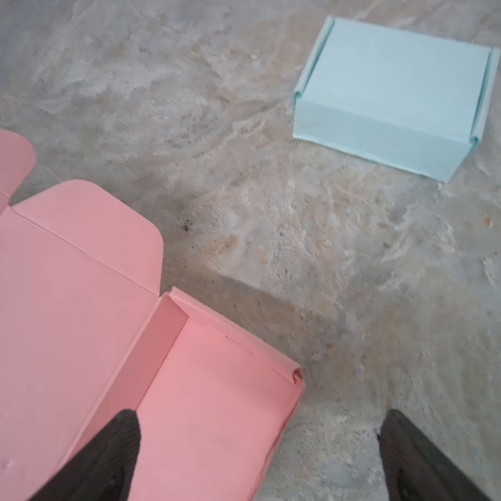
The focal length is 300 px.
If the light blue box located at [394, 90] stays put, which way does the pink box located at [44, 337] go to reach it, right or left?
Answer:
Right
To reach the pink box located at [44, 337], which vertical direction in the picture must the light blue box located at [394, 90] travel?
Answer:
Down
